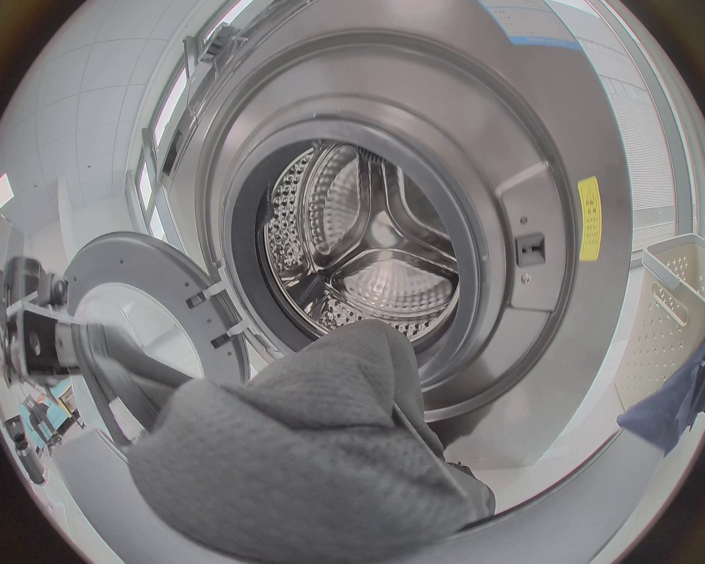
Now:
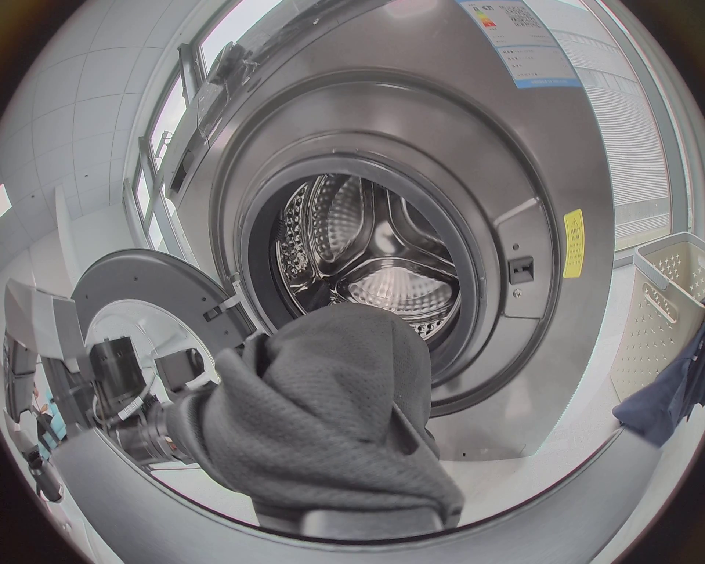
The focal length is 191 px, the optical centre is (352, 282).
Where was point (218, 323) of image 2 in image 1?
[201, 311]
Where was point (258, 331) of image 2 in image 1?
[243, 321]
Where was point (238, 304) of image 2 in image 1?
[223, 292]
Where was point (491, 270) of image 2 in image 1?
[495, 249]
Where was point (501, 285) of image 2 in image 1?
[507, 269]
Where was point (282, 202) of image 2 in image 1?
[269, 180]
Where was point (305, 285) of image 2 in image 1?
[298, 278]
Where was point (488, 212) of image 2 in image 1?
[490, 180]
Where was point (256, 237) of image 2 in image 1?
[241, 219]
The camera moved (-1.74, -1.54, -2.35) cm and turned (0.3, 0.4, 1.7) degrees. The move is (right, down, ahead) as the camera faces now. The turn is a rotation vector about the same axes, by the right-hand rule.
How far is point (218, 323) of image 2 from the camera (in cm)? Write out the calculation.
In image 1: (201, 311)
Lens distortion: too large to triangulate
Estimated depth ≈ 26.9 cm
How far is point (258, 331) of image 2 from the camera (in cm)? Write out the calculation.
In image 1: (243, 321)
Lens distortion: too large to triangulate
Estimated depth ≈ 32.9 cm
